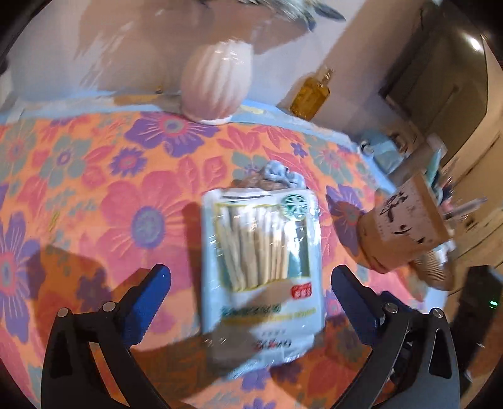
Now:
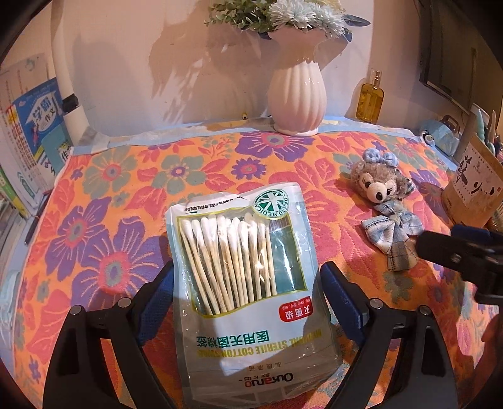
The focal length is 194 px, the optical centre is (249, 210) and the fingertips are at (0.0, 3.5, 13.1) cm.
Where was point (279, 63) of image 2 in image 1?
[208, 37]
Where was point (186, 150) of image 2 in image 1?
[80, 130]
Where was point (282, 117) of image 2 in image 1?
[188, 99]
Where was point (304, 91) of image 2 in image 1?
[219, 74]
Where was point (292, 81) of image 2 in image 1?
[209, 60]
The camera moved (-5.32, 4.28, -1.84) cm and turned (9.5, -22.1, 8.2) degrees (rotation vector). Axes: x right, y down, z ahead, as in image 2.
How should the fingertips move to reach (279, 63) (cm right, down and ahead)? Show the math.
In image 1: (208, 37)
Lens distortion: too large to triangulate
Depth ≈ 21.7 cm
Right of the camera ≈ 4.3 cm
Down from the camera ≈ -21.0 cm
From the fingertips = (right, down, depth) - fingertips = (4.3, -21.0, 21.7) - (0.0, 3.5, 13.1) = (4.3, -24.5, 8.6) cm
If I closed now, would that point be between the fingertips? no
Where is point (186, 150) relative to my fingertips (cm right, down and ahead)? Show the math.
In image 1: (80, 130)
Lens distortion: too large to triangulate
Depth ≈ 24.7 cm
Right of the camera ≈ -8.6 cm
Down from the camera ≈ -8.2 cm
From the fingertips = (right, down, depth) - fingertips = (-8.6, -8.2, 24.7) - (0.0, 3.5, 13.1) = (-8.6, -11.7, 11.6) cm
If I closed now, would that point be between the fingertips? no
